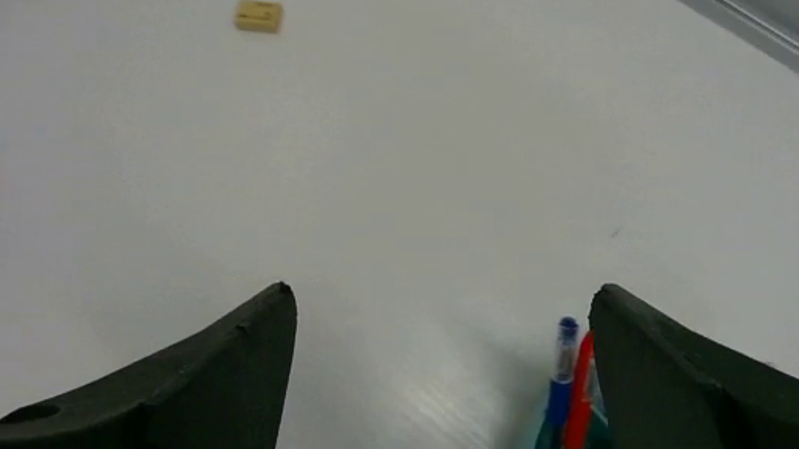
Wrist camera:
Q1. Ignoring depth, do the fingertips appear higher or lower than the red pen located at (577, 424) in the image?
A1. Higher

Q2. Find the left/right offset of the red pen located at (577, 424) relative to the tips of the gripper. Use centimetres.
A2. Right by 6.3 cm

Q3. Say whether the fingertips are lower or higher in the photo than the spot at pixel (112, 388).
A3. Higher

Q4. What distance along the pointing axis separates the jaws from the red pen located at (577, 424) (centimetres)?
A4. 3.5 cm

